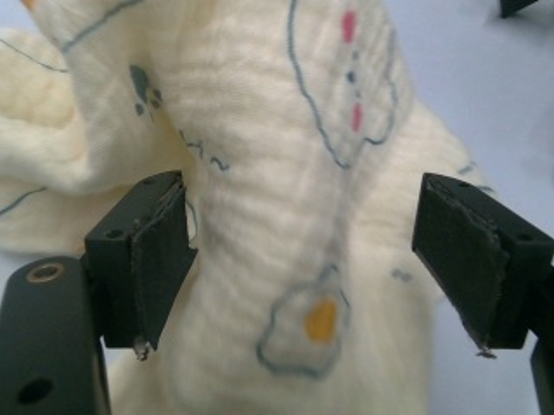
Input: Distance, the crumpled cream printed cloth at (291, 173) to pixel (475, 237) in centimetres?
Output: 4.2
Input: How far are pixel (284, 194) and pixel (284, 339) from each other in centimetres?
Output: 3.3
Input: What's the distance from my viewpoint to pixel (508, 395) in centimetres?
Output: 12.8
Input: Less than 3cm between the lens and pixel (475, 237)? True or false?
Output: False.
